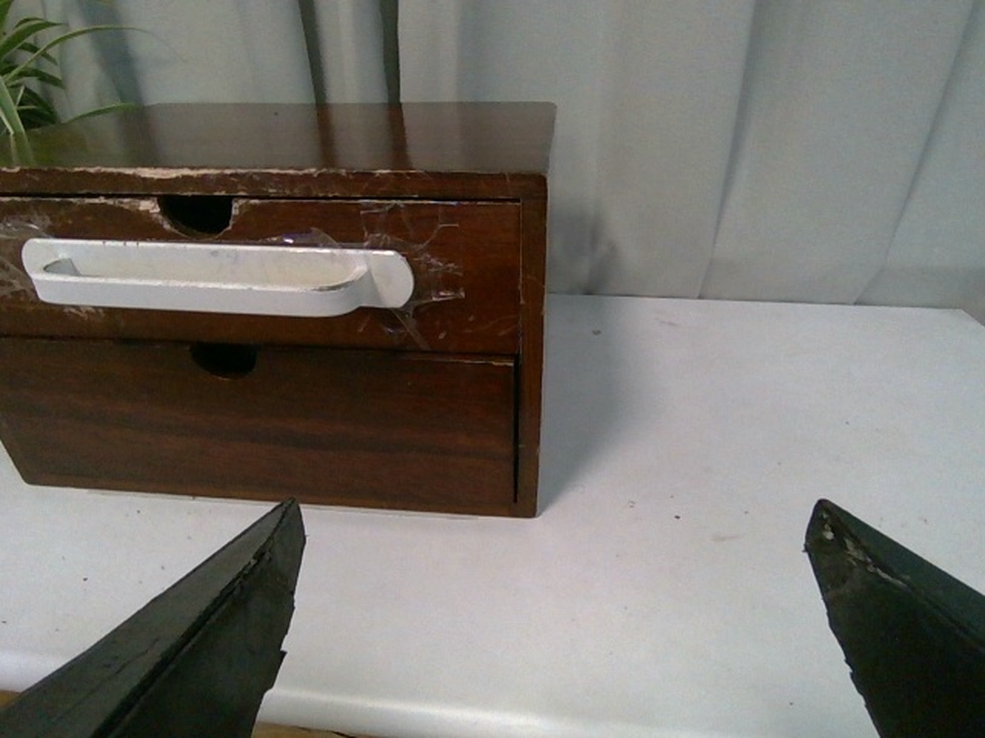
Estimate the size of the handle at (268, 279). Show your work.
Physical size ≈ 19.9 cm
Opposite edges: (26, 270), (413, 285)
Size in pixels = √((413 - 26)² + (285 - 270)²) = 387 px
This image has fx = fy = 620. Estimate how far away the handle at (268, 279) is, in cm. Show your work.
Distance from the camera = focal length · physical size / size in pixels = 620 · 19.9 / 387 = 31.9 cm
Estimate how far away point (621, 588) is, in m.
0.341
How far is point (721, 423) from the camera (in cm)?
47.7
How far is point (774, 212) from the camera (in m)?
0.599
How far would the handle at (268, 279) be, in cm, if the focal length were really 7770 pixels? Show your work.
Distance from the camera = focal length · physical size / size in pixels = 7770 · 19.9 / 387 = 399.5 cm
